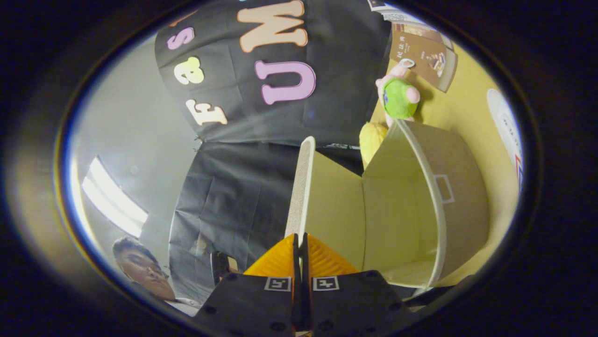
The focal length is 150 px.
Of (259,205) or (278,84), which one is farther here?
(259,205)

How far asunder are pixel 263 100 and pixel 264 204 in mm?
781

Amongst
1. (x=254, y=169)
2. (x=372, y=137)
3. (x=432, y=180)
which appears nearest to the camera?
(x=432, y=180)

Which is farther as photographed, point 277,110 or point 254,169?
point 254,169

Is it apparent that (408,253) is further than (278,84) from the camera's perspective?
No

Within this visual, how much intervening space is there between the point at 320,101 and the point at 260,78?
1.215 feet

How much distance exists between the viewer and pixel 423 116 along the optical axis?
28.3 cm

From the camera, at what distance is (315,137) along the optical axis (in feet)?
3.407

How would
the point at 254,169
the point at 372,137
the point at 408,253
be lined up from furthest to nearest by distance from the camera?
the point at 254,169 > the point at 372,137 > the point at 408,253

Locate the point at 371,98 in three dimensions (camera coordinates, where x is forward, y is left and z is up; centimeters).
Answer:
(66.1, -36.3, 45.7)

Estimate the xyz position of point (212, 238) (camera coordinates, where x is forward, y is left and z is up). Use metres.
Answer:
(0.937, 0.697, -0.570)

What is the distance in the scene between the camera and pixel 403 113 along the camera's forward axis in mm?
304

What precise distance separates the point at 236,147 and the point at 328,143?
2.673 ft

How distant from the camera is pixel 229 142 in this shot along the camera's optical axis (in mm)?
1327

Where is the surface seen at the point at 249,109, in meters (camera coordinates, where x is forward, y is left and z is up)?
(0.912, 0.362, 0.507)

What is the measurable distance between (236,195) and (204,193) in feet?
1.121

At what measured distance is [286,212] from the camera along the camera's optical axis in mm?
961

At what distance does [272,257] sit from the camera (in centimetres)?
9.7

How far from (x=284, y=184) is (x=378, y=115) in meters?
0.763

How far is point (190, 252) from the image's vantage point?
89.0cm

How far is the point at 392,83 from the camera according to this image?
27.3cm

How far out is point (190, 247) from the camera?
910mm

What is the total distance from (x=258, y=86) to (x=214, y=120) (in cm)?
59.3
